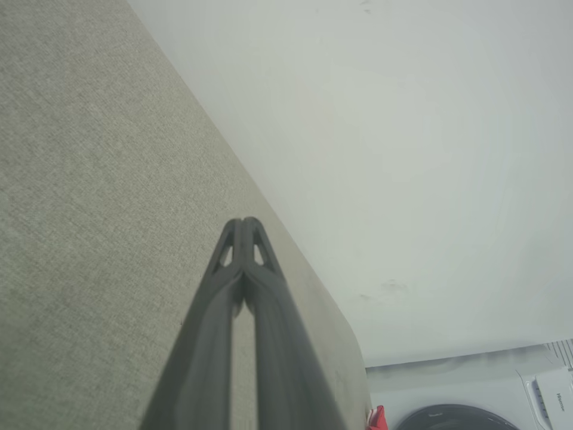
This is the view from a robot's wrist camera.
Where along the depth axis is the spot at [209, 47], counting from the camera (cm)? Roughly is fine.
Roughly 49 centimetres.
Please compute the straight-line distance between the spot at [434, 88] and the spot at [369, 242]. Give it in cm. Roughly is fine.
Somewhere around 40 centimetres.
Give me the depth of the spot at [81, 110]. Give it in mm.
It's 186 millimetres away.
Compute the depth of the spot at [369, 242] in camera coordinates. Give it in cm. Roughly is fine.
81 centimetres, roughly.
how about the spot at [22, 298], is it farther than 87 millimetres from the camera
Yes.
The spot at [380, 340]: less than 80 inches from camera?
Yes.
